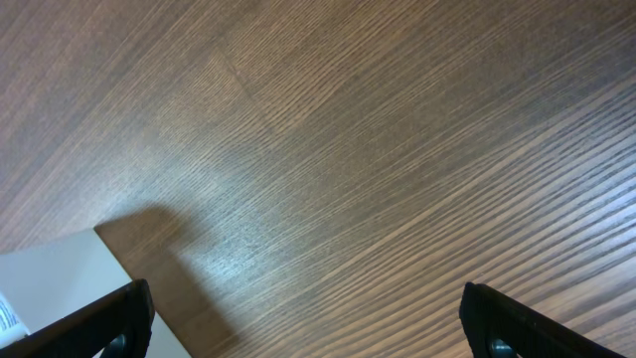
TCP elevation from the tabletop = 181 mm
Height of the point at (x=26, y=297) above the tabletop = 90 mm
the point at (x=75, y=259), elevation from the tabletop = 38 mm
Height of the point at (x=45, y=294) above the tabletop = 77 mm
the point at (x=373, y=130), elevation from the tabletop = 0 mm
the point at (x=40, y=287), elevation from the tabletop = 77 mm
